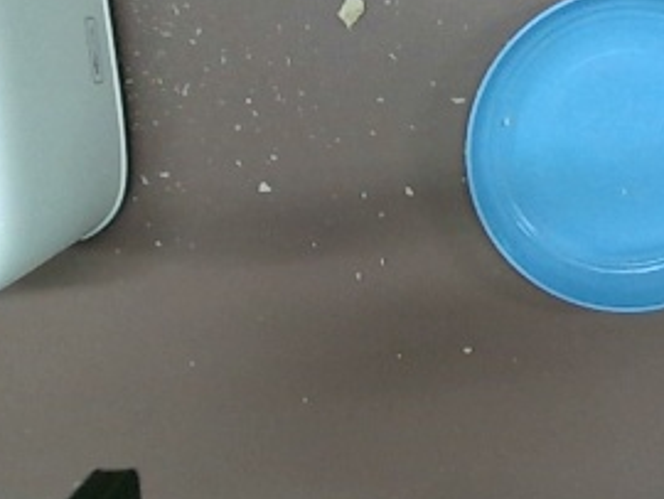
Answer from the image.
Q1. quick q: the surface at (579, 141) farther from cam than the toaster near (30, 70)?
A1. yes

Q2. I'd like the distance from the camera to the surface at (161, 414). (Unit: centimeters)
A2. I'd estimate 65.4 centimeters.

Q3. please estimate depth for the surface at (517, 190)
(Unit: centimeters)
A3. That's 57.2 centimeters.

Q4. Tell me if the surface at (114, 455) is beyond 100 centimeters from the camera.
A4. no

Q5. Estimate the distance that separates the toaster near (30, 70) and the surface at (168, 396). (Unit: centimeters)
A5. approx 25.4 centimeters

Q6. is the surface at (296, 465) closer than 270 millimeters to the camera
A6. no

